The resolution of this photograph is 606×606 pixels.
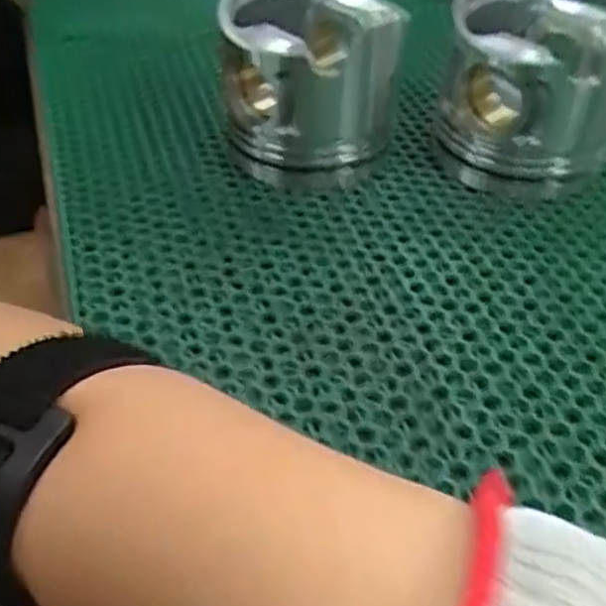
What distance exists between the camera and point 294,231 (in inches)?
16.43

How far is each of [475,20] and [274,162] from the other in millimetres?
152

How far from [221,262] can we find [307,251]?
50mm

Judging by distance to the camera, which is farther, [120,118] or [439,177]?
[120,118]

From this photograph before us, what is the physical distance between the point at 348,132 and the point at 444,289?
125 mm

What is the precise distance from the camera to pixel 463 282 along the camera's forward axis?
383mm

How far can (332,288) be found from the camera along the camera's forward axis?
0.378 m

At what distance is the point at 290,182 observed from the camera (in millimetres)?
436

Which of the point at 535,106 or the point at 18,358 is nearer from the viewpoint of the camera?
the point at 18,358

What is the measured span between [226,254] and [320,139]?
3.96 inches

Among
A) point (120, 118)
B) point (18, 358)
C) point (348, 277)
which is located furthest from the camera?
point (120, 118)

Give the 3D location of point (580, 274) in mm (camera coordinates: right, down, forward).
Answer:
(154, -16, 389)

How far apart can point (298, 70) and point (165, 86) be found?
500 millimetres

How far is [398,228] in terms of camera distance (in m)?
0.417

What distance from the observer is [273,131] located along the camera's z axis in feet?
1.412

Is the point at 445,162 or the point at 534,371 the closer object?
the point at 534,371

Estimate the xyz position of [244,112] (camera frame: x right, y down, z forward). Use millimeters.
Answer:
(-36, -118, 432)

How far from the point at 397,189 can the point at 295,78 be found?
0.095 m

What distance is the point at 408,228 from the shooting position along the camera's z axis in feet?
1.370

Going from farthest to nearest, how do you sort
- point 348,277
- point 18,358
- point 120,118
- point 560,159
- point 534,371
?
point 120,118 → point 560,159 → point 348,277 → point 534,371 → point 18,358

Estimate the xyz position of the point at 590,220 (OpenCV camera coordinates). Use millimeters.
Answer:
(175, -50, 428)

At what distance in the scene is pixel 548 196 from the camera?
44.4 cm

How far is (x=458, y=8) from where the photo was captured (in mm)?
425
